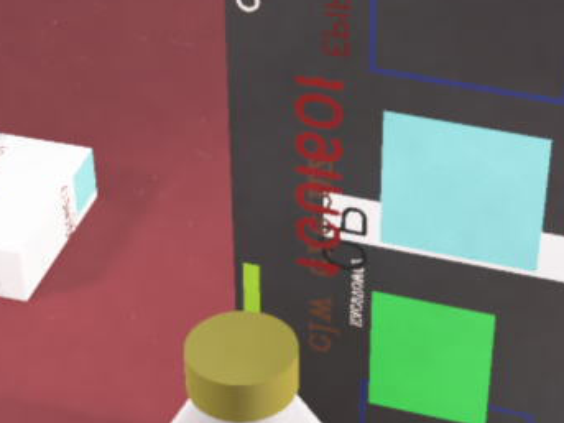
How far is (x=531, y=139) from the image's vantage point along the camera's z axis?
0.446 meters

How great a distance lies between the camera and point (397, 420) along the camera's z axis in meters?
0.523

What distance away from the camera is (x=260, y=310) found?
515 mm

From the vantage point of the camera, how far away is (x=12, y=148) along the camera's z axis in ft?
2.477
